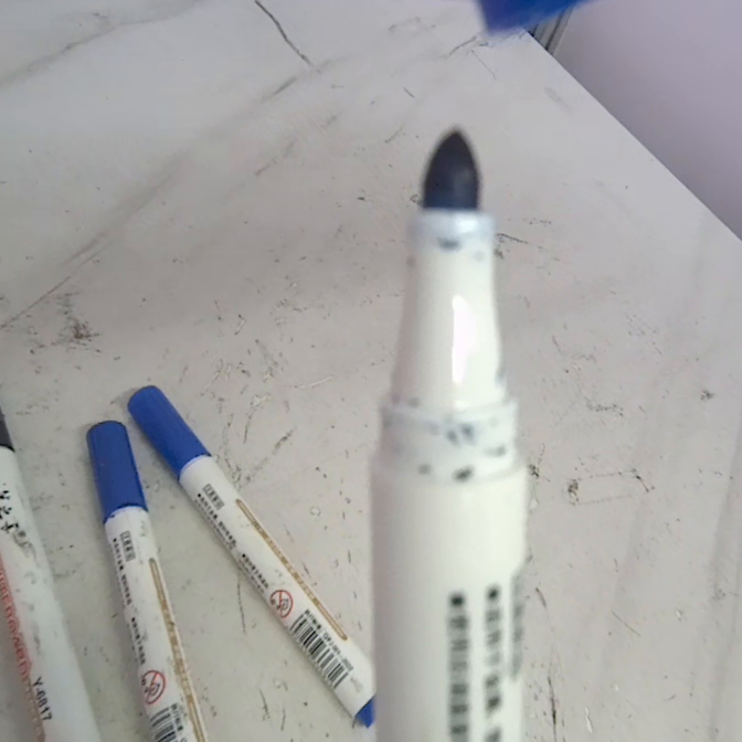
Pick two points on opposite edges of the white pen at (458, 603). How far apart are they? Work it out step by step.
Real size ~ 1.1 cm
Edge pixels: (374, 603), (519, 603)
Apparent size = 519 - 374 = 145 px
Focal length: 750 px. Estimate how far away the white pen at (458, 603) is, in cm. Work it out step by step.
Depth = focal length * real size / apparent size = 750 * 1.1 / 145 = 5.7 cm
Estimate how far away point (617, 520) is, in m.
0.344
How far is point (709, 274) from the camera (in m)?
0.530
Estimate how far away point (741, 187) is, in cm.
63.9
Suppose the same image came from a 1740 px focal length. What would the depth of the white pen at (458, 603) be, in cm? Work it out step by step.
Depth = focal length * real size / apparent size = 1740 * 1.1 / 145 = 13.2 cm
